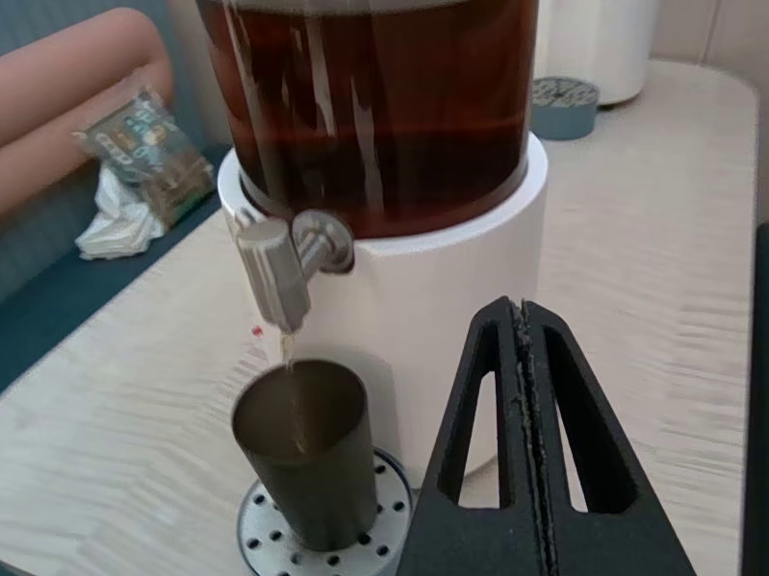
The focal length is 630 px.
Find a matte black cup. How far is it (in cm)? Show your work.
Position in the image: (299, 410)
Edges: (272, 369), (370, 526)
Apparent span = √((370 − 272)² + (526 − 369)²) = 185 px
Physical span ≈ 12.2 cm
Depth = focal length × physical span ÷ apparent span = 630 × 12.2 ÷ 185 = 41.5 cm
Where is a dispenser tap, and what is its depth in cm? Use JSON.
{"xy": [287, 251], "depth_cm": 29.1}
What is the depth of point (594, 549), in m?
0.08
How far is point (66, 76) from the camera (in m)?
1.20
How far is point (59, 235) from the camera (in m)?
1.27
